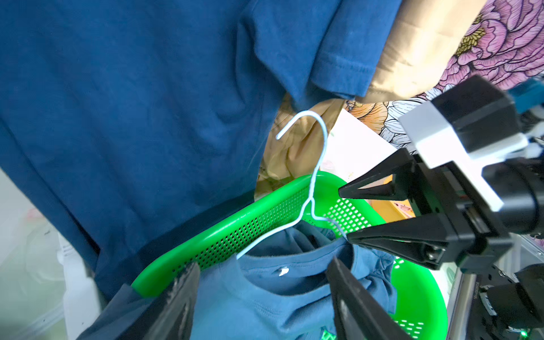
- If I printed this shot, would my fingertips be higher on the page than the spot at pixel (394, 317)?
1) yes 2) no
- 1
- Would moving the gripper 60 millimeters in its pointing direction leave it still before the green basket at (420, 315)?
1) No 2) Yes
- 2
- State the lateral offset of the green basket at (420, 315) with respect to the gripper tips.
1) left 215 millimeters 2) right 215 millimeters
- 2
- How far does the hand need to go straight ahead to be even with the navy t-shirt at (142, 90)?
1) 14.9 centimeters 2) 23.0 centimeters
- 1
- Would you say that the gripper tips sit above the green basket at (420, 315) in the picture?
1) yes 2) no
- 1
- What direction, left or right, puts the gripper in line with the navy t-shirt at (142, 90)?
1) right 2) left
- 2
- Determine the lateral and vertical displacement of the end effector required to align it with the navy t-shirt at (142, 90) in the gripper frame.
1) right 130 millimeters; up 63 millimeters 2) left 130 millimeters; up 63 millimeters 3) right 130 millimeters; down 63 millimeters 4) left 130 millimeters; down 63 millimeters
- 2
